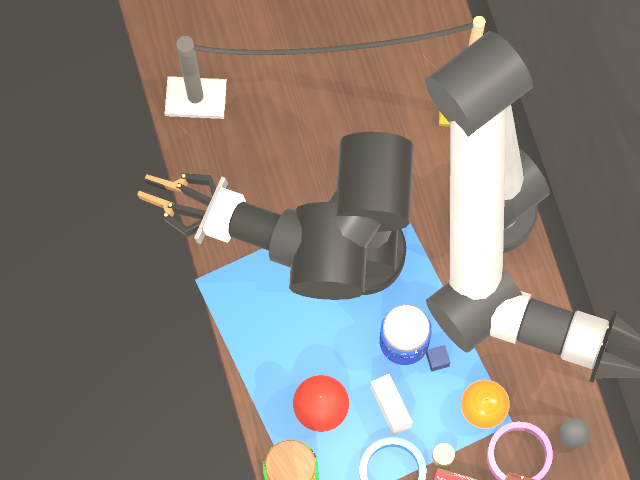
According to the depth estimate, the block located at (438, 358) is 2.70 m from the camera.
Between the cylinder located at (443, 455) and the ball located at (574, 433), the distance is 0.19 m.
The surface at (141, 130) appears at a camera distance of 3.82 m.
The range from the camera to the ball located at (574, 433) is 2.65 m.
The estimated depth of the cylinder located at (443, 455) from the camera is 2.66 m.
